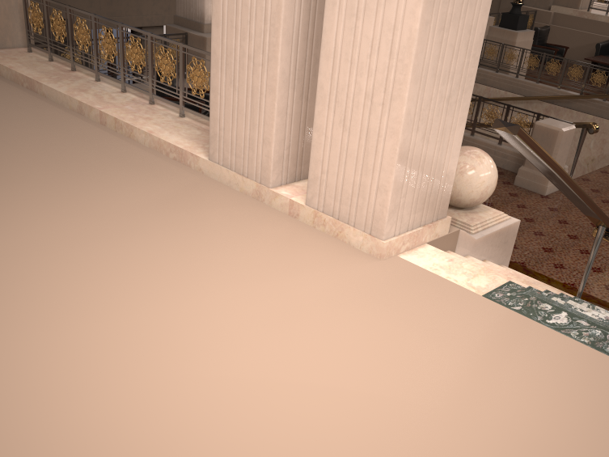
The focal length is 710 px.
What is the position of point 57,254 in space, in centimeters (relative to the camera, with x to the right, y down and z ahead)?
(-145, 16, 423)

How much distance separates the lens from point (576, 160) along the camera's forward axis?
9369 mm

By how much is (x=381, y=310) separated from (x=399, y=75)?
4.35 feet

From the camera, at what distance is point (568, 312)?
4148 millimetres

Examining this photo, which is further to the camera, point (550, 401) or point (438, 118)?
point (438, 118)

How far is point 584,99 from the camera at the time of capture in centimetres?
1313

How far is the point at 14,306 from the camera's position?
3658 millimetres

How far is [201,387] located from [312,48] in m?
2.72

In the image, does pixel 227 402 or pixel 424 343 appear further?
pixel 424 343

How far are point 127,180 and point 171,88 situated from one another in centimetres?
444

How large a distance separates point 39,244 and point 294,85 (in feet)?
6.50

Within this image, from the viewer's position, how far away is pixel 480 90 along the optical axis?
47.6ft

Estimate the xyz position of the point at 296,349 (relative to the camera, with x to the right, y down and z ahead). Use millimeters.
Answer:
(-41, 605, 3526)

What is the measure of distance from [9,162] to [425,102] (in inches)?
124

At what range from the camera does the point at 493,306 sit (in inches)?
163

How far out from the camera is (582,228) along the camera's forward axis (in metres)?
8.04

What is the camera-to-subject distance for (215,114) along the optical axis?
5.42 meters

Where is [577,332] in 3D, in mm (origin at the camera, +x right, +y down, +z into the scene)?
(1535, 581, 3942)

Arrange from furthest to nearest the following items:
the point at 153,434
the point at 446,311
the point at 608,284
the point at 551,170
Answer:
the point at 608,284, the point at 551,170, the point at 446,311, the point at 153,434

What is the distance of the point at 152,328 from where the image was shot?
3584 millimetres

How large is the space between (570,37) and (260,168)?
14721 mm

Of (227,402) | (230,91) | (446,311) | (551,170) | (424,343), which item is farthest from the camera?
(230,91)
